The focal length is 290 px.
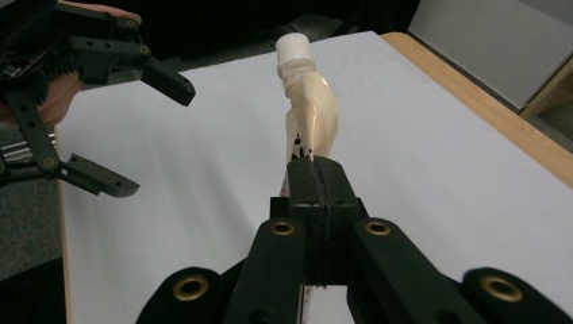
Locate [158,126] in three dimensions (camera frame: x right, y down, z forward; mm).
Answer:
(-153, -44, 353)

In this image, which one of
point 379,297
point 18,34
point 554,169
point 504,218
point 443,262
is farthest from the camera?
point 554,169

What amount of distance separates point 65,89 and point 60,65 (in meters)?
0.020

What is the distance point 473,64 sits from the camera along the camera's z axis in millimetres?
1354

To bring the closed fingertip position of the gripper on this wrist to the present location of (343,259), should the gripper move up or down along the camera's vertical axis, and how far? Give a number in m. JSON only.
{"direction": "down", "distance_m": 0.019}

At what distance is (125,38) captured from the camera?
219 millimetres

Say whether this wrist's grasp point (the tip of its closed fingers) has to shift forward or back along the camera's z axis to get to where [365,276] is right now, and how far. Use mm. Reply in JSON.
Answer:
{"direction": "back", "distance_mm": 47}

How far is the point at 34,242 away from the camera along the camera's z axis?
864 mm

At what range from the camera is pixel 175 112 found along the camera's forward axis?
36.8 centimetres

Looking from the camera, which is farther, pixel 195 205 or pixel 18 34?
pixel 195 205

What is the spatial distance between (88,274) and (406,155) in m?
0.340

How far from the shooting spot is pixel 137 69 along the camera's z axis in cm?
22.0

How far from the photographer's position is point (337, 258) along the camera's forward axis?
81mm

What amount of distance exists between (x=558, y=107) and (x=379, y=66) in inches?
58.67

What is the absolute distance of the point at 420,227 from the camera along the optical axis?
28.9cm

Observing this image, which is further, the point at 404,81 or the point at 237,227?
the point at 404,81

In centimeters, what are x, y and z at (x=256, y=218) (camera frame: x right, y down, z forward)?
(-2.8, 5.4, 28.6)

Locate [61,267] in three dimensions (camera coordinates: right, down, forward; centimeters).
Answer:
(-26.7, 12.6, 34.6)

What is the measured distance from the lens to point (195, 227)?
276mm

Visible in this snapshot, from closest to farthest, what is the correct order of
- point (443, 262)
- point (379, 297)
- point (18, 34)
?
point (379, 297)
point (18, 34)
point (443, 262)

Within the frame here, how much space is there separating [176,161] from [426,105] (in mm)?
335

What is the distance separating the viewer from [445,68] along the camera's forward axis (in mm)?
496

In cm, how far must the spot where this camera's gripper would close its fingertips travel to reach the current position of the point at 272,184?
20.0

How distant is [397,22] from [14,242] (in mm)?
1767

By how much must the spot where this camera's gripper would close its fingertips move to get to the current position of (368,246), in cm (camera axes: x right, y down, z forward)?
(0.9, 1.0, -4.7)

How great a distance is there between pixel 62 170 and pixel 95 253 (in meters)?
0.118

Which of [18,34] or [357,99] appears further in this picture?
[357,99]
